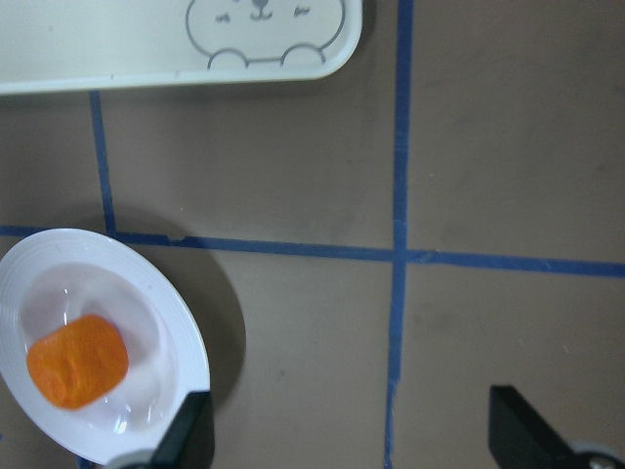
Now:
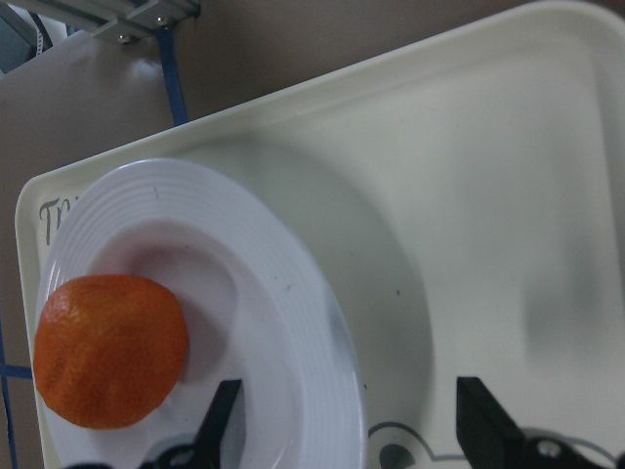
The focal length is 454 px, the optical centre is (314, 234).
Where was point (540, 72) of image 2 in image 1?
out of view
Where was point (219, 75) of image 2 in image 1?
out of view
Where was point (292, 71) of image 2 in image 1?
out of view
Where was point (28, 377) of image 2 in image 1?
out of view
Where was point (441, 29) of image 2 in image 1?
out of view
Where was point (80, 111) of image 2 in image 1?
out of view
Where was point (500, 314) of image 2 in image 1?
out of view
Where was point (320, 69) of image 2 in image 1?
out of view
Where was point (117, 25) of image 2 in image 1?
out of view
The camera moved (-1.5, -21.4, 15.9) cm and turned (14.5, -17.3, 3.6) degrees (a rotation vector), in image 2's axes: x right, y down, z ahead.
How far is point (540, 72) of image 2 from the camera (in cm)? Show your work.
Match in image 1: out of view, so can't triangulate
Estimated depth ~ 16.4 cm
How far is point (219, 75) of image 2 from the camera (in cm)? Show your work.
Match in image 1: out of view, so can't triangulate
Estimated depth ~ 24.4 cm
